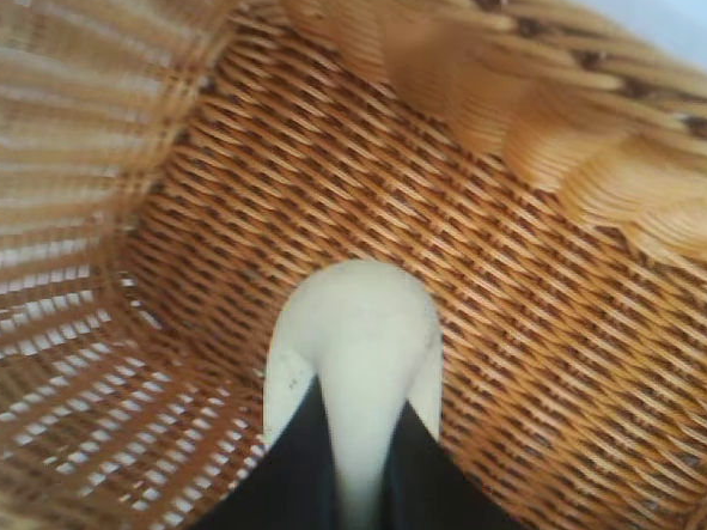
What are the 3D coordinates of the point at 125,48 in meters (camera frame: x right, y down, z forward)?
(-0.068, -0.065, 0.187)

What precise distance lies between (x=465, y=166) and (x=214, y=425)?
0.12 m

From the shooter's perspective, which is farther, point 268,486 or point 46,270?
point 46,270

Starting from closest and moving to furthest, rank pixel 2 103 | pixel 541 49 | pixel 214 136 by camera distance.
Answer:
pixel 541 49
pixel 2 103
pixel 214 136

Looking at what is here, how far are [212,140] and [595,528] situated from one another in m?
0.19

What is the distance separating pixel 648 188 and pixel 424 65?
2.54 inches

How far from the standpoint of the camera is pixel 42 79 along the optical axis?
0.560ft

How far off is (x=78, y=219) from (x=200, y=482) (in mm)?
98

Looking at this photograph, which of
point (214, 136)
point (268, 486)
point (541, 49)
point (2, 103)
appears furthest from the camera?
point (214, 136)

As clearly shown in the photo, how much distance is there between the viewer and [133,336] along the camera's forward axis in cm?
23.1

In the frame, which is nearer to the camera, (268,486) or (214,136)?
(268,486)

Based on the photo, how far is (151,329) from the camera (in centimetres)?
23.5

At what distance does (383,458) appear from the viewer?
0.297 ft

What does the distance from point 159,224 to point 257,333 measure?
54mm

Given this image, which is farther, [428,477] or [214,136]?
[214,136]

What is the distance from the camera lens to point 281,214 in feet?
0.73

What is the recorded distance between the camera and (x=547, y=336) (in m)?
0.21

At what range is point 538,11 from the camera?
0.390 ft

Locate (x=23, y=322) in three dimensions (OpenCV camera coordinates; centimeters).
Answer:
(-10.9, 1.9, 20.7)

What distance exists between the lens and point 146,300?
0.24 metres

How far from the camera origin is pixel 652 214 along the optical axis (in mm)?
172

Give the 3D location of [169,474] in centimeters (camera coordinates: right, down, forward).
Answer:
(-5.7, 6.5, 19.5)

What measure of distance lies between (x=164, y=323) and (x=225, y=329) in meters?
0.02
